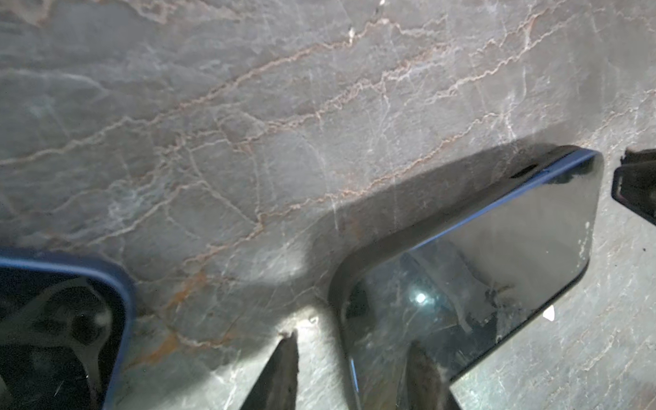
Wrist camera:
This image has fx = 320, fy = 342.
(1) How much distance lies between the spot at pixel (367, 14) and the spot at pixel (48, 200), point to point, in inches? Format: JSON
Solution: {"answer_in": 3.9}
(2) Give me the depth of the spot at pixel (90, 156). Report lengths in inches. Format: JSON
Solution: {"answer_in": 3.2}
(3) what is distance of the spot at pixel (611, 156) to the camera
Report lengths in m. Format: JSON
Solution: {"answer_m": 0.177}
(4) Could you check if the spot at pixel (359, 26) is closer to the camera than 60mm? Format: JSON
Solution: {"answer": false}
